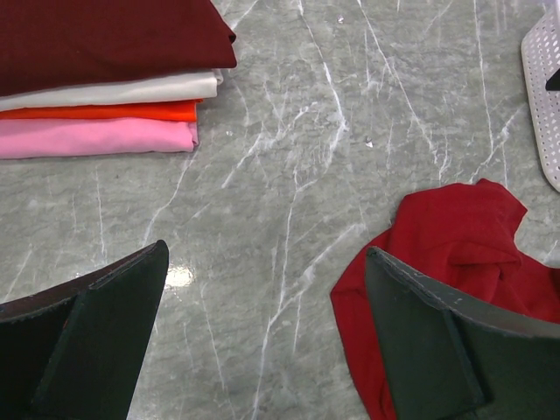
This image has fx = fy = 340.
The spot at pixel [306, 248] is how far from the camera? (Unit: centimetres)
Answer:
37.2 centimetres
The spot at pixel [272, 189] is how far from the camera? (Unit: centimetres)
Answer:
38.2 centimetres
The spot at pixel [297, 109] is how far from the camera? (Unit: centimetres)
Answer:
42.2 centimetres
The spot at pixel [308, 332] is how far from the camera? (Unit: centimetres)
Answer:
34.6 centimetres
